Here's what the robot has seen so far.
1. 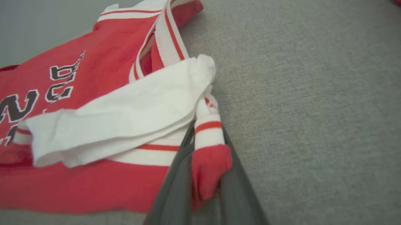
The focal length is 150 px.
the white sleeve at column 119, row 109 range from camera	10 cm
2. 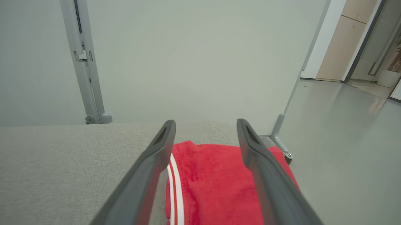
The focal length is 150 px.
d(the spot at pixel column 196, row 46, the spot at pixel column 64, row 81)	53 cm
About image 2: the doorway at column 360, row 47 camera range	296 cm
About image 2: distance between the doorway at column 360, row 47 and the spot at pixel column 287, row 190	454 cm
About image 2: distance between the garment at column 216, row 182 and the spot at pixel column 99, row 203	17 cm
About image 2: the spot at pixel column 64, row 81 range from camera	58 cm
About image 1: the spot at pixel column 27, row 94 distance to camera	17 cm
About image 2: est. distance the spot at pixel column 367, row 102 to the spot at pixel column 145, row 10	346 cm
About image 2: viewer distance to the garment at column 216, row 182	20 cm
